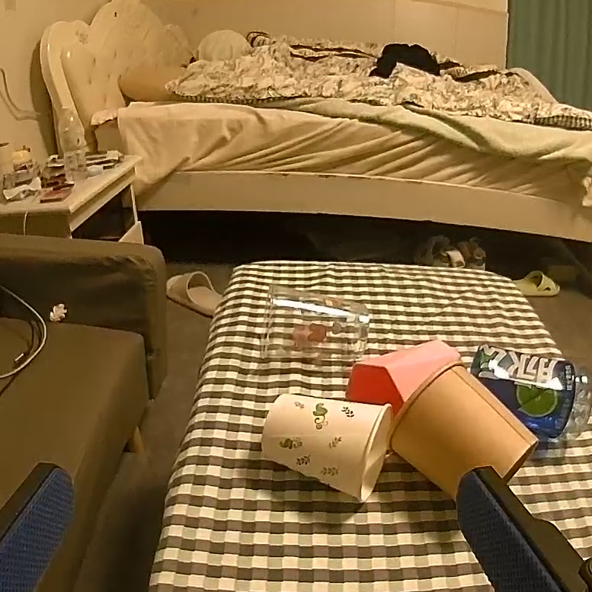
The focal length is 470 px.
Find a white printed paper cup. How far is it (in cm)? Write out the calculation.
Pixel: (334, 441)
Endpoints: (312, 477), (338, 399)
Size in pixels = sqrt((338 - 312)^2 + (477 - 399)^2) = 82 px
Actual size: about 5.7 cm
Distance = focal length * actual size / size in pixels = 470 * 5.7 / 82 = 32.7 cm
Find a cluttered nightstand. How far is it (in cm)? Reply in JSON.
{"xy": [100, 204], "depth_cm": 120.5}
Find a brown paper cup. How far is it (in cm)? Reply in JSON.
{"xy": [452, 427], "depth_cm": 30.0}
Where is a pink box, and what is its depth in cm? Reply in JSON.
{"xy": [385, 379], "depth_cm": 35.4}
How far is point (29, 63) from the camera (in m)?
1.236
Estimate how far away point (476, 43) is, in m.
2.293
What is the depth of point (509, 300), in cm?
55.8
